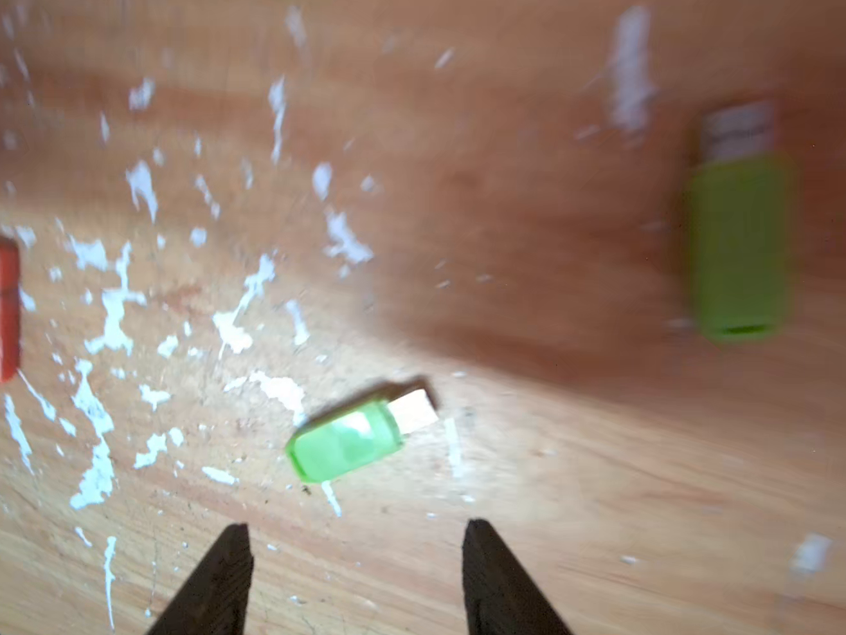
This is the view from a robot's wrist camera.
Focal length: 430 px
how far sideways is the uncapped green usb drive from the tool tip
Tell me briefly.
Probably 0.6 cm left.
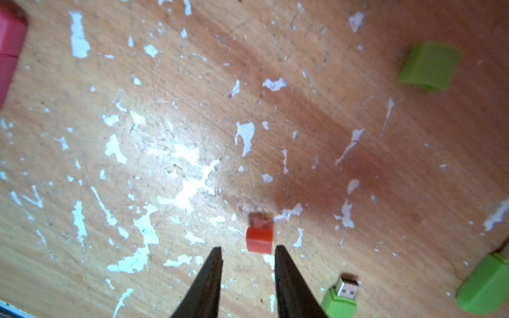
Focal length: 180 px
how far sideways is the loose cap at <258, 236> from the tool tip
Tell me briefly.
Probably 0.5 cm right.
